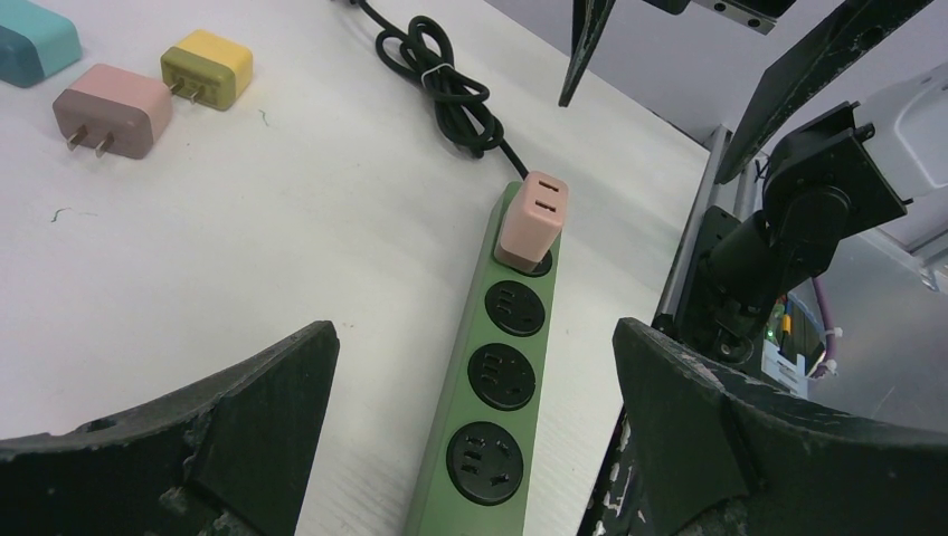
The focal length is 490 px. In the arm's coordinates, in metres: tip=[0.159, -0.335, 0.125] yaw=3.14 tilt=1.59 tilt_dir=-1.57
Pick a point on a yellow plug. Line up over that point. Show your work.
Yellow plug: pixel (206, 64)
Going straight down, the gripper lands at: (395, 455)
Offset right in the picture: about -0.154 m
Offset up in the picture: about 0.217 m
Picture right, in the arm's axes = (cos(yaw), sin(yaw)) = (cos(3.14), sin(3.14)) = (-1.000, 0.002)
Picture up, in the arm's axes = (-sin(yaw), cos(yaw)) = (-0.002, -1.000)
Move = offset right * picture right + offset up * picture up = -0.154 * (-1.000, 0.002) + 0.217 * (-0.002, -1.000) = (0.154, -0.217) m
Target = tip + move = (0.159, -0.335) + (0.154, -0.217) = (0.313, -0.552) m
Length of the move = sqrt(0.154^2 + (-0.217)^2) = 0.266 m
Lined up before moving (within 0.02 m)? 0.266 >= 0.02, so no
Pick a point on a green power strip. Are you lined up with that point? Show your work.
Green power strip: pixel (468, 501)
Going straight down, the gripper lands at: (395, 455)
Offset right in the picture: about 0.028 m
Offset up in the picture: about -0.025 m
Picture right, in the arm's axes = (cos(yaw), sin(yaw)) = (cos(3.14), sin(3.14)) = (-1.000, 0.002)
Picture up, in the arm's axes = (-sin(yaw), cos(yaw)) = (-0.002, -1.000)
Move = offset right * picture right + offset up * picture up = 0.028 * (-1.000, 0.002) + (-0.025) * (-0.002, -1.000) = (-0.028, 0.025) m
Target = tip + move = (0.159, -0.335) + (-0.028, 0.025) = (0.131, -0.310) m
Length of the move = sqrt((-0.028)^2 + 0.025^2) = 0.038 m
Lined up (within 0.02 m)? 0.038 >= 0.02, so no
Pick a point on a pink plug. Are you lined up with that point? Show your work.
Pink plug: pixel (534, 217)
Going straight down, the gripper lands at: (395, 455)
Offset right in the picture: about 0.048 m
Offset up in the picture: about 0.107 m
Picture right, in the arm's axes = (cos(yaw), sin(yaw)) = (cos(3.14), sin(3.14)) = (-1.000, 0.002)
Picture up, in the arm's axes = (-sin(yaw), cos(yaw)) = (-0.002, -1.000)
Move = offset right * picture right + offset up * picture up = 0.048 * (-1.000, 0.002) + 0.107 * (-0.002, -1.000) = (-0.048, -0.107) m
Target = tip + move = (0.159, -0.335) + (-0.048, -0.107) = (0.111, -0.442) m
Length of the move = sqrt((-0.048)^2 + (-0.107)^2) = 0.117 m
Lined up (within 0.02 m)? 0.117 >= 0.02, so no
